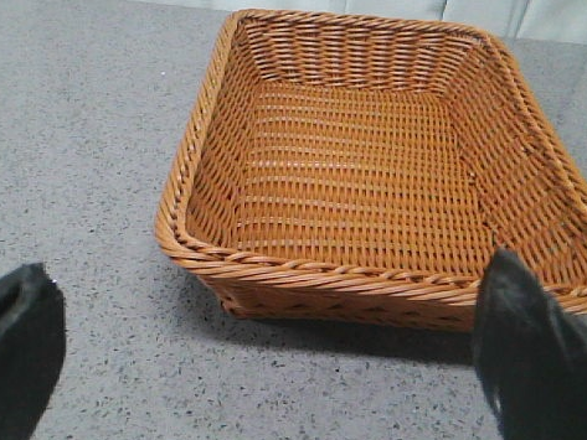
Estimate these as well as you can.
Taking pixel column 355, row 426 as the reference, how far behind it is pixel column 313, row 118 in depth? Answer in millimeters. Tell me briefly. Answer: Just about 204 mm.
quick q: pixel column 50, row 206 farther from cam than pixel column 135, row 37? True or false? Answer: false
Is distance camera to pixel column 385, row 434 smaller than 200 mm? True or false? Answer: false
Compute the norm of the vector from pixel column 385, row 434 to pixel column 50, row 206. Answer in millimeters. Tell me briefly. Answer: Just about 256 mm.
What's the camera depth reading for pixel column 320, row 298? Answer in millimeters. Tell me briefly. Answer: Looks like 309 mm.
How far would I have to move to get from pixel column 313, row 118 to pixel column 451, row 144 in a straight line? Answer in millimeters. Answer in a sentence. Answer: I'd say 114 mm.
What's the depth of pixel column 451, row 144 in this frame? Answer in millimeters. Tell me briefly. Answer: About 490 mm.
